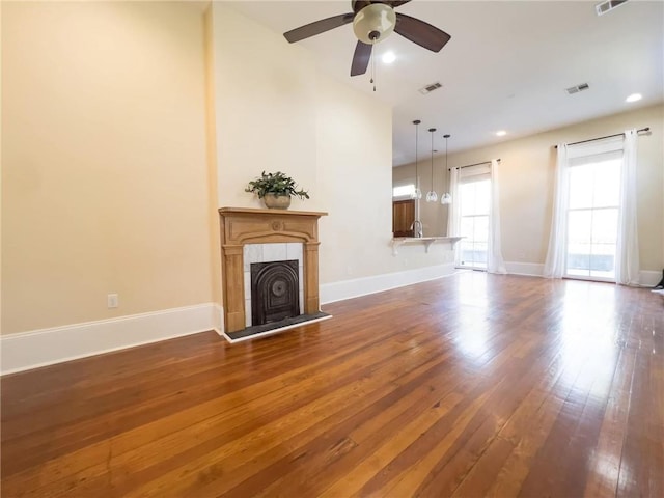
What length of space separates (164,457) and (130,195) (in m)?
2.26

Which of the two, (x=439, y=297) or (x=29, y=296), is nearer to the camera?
(x=29, y=296)

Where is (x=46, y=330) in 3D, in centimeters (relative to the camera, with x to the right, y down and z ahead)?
(-237, 68, 221)

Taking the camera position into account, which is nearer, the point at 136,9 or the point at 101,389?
the point at 101,389

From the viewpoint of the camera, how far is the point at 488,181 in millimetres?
6926

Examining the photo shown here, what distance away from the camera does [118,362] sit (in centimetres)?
224

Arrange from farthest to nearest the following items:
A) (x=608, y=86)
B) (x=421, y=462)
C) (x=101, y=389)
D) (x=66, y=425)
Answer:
1. (x=608, y=86)
2. (x=101, y=389)
3. (x=66, y=425)
4. (x=421, y=462)

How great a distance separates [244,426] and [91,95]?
2994 millimetres

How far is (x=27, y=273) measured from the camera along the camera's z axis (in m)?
2.15

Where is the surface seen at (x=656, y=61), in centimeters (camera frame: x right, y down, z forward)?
(434, -251, 356)

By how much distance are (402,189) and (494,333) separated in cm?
662

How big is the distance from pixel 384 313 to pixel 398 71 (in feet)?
11.1

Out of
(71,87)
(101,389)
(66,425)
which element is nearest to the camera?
(66,425)

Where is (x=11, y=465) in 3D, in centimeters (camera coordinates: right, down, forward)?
(-148, 100, 123)

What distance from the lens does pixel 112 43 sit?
2.44m

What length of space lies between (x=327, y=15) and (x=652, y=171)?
621cm

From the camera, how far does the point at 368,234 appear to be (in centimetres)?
462

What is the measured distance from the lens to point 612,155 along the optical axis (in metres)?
5.18

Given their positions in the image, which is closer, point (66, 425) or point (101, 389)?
point (66, 425)

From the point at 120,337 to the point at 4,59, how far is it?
2395mm

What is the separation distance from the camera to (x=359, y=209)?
446 centimetres

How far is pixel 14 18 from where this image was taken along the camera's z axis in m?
2.07

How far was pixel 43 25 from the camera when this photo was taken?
2.17m
